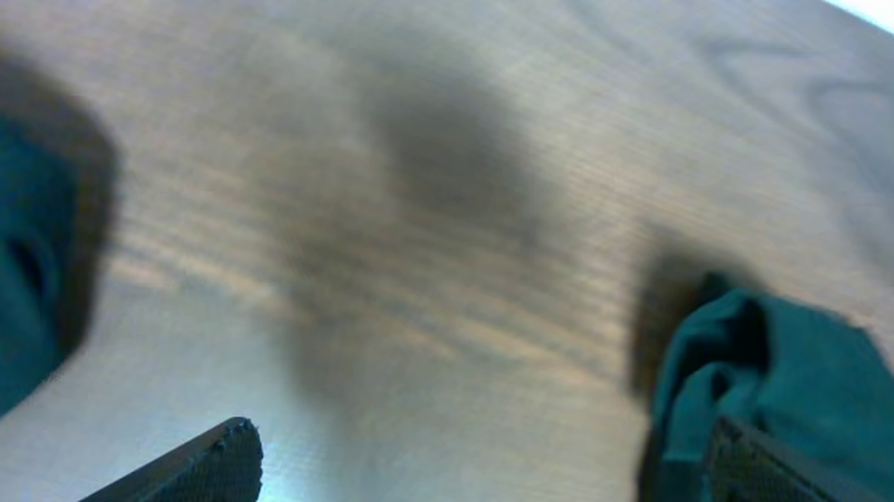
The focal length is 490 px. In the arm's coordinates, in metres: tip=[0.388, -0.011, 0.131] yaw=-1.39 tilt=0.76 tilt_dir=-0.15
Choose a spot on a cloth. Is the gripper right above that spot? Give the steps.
Cloth: pixel (33, 187)
Going straight down, the gripper lands at: (383, 414)
Error right in the picture ≈ -0.130 m
Error up in the picture ≈ 0.077 m
Picture right, in the arm's axes = (cos(yaw), sin(yaw)) = (cos(-1.39), sin(-1.39)) = (0.180, -0.984)
Picture up, in the arm's axes = (-sin(yaw), cos(yaw)) = (0.984, 0.180)
Move = error right * picture right + error up * picture up = -0.130 * (0.180, -0.984) + 0.077 * (0.984, 0.180) = (0.052, 0.142) m
Target = tip + move = (0.388, -0.011) + (0.052, 0.142) = (0.440, 0.131) m
Length of the move = sqrt(0.052^2 + 0.142^2) = 0.151 m
Lined up (within 0.02 m)? 0.151 >= 0.02, so no
